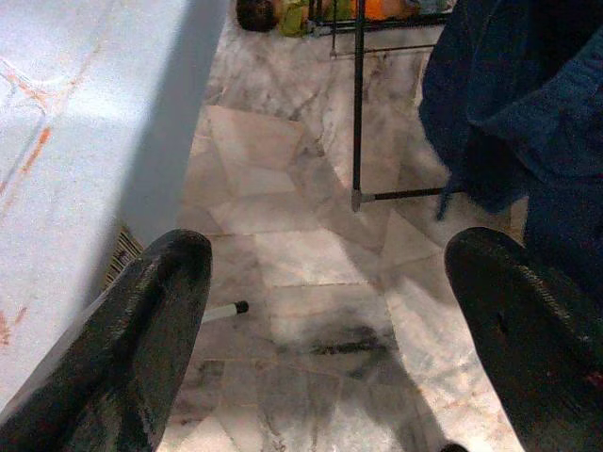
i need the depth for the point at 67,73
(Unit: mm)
156mm

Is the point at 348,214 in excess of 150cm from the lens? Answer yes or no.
no

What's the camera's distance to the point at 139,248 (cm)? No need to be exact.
14cm

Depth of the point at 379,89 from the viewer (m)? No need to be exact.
1.19m

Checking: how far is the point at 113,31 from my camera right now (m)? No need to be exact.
0.17m

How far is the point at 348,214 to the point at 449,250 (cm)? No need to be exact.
84cm

